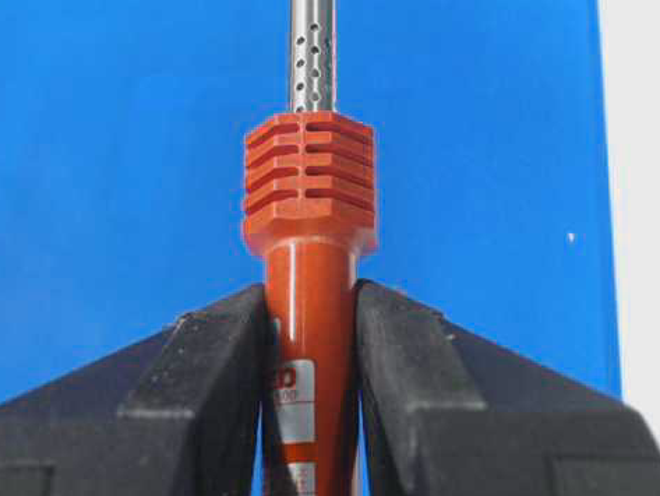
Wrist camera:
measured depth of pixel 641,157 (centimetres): 32
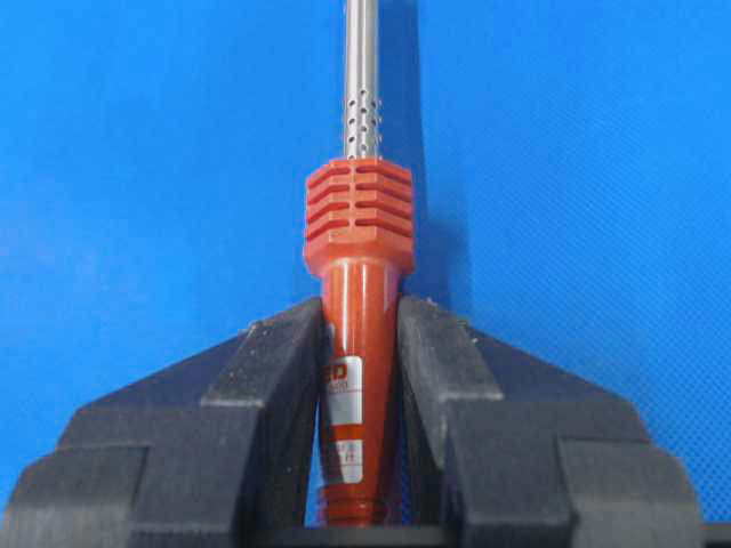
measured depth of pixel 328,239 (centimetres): 15
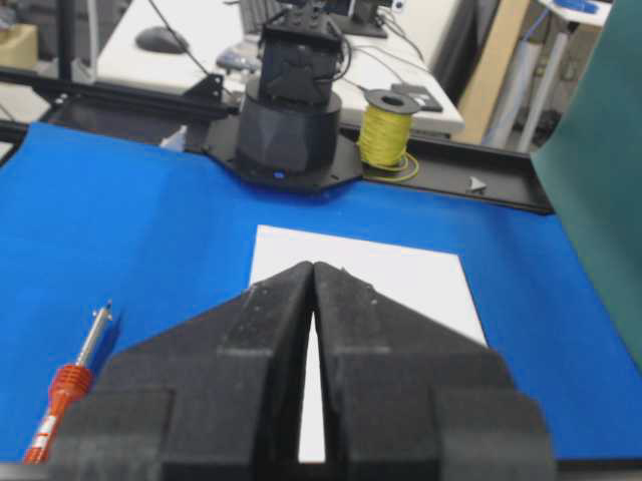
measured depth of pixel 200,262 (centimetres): 49
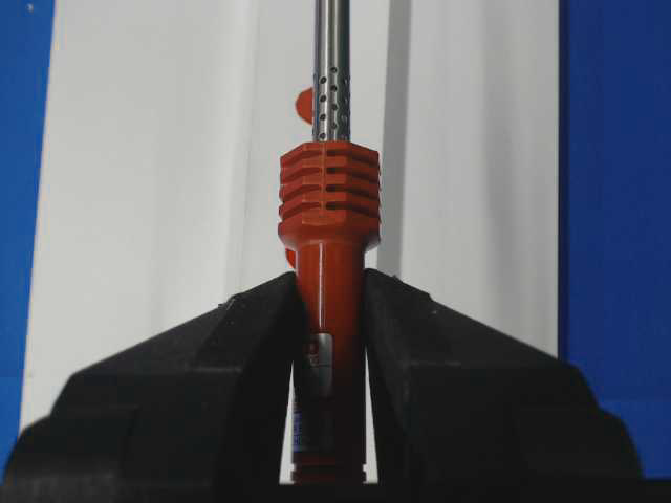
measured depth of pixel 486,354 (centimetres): 9
